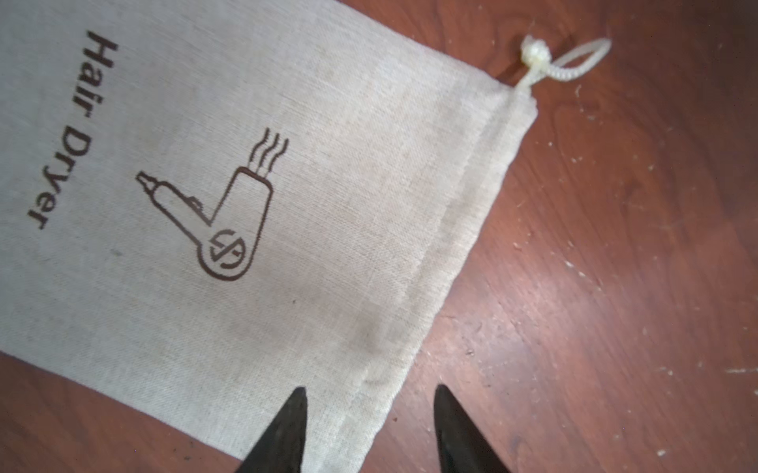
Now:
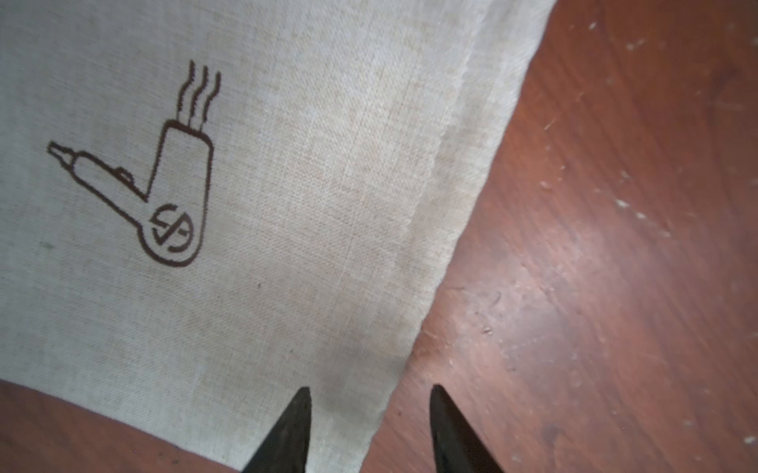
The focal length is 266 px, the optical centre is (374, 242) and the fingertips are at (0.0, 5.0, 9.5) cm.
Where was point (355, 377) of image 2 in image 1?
[366, 382]
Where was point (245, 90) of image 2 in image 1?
[305, 154]
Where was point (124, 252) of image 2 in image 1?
[182, 264]
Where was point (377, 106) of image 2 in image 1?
[401, 177]
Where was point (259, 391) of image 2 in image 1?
[283, 391]
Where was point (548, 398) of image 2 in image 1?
[514, 411]
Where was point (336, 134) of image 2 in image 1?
[369, 193]
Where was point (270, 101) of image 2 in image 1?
[323, 164]
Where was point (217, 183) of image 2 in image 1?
[272, 218]
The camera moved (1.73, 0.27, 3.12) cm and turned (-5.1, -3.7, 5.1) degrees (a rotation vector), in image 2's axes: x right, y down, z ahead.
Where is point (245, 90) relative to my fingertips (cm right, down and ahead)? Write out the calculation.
In image 1: (305, 154)
Lens distortion: small
Corrected for the turn = (305, 154) rotated by (5.1, 3.7, -5.1) degrees = (312, 134)
Shift in x = 312 - 245 = 67 px
Pixels from centre = 312 - 374 = -62 px
Depth = (focal length · move right - pixels from centre · move ahead) / shift = (266 · 1.73 - (-62) · 3.12) / 67 = (460.18 - (-193.44)) / 67 = 653.62 / 67 = 9.8 cm
Right of the camera ≈ -4.7 cm
Down from the camera ≈ -5.2 cm
From the fingertips = (right, down, depth) - fingertips = (-4.7, -5.2, 9.8) - (0.0, 5.0, 9.5) = (-4.7, -10.2, 0.3) cm
Between the fingers? no
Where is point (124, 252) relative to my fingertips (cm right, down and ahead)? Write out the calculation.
In image 1: (182, 264)
Lens distortion: small
Corrected for the turn = (182, 264) rotated by (5.1, 3.7, -5.1) degrees = (210, 255)
Shift in x = 210 - 124 = 86 px
Pixels from centre = 210 - 374 = -164 px
Depth = (focal length · move right - pixels from centre · move ahead) / shift = (266 · 1.73 - (-164) · 3.12) / 86 = (460.18 - (-511.68)) / 86 = 971.86 / 86 = 11.3 cm
Right of the camera = (x - centre x) · depth / focal length = (124 - 374) · 11.3 / 266 = -10.6 cm
Down from the camera = (y - centre y) · depth / focal length = (252 - 242) · 11.3 / 266 = 0.4 cm
From the fingertips = (right, down, depth) - fingertips = (-10.6, 0.4, 11.3) - (0.0, 5.0, 9.5) = (-10.6, -4.6, 1.8) cm
Between the fingers? no
